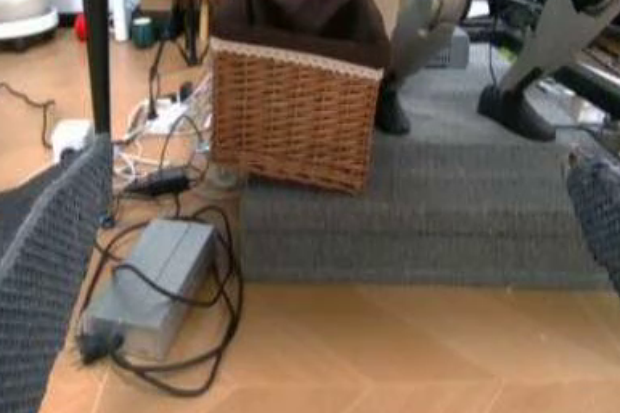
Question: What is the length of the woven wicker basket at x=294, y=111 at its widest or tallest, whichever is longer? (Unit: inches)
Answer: I'd put the woven wicker basket at x=294, y=111 at 11.2 inches.

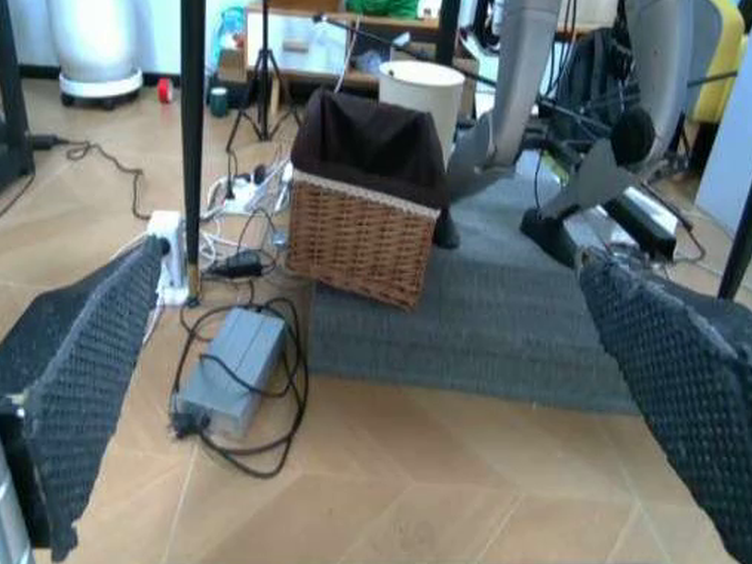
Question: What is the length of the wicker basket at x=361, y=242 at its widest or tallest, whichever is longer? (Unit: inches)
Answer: I'd put the wicker basket at x=361, y=242 at 11.2 inches.

